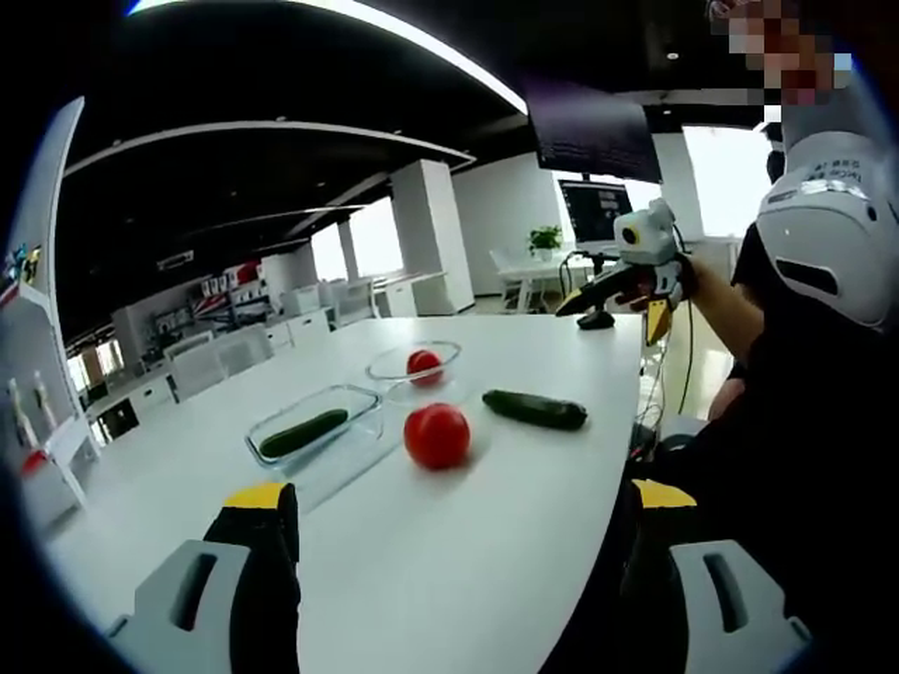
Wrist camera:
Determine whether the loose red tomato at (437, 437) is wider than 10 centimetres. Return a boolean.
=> False
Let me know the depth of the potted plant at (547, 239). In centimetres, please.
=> 268.5 centimetres
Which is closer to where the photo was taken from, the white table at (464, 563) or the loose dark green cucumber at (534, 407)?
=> The white table
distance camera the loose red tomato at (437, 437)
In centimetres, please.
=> 30.2 centimetres
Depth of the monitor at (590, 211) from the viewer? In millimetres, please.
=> 848 millimetres
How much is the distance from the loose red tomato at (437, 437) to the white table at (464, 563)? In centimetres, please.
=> 13.8 centimetres
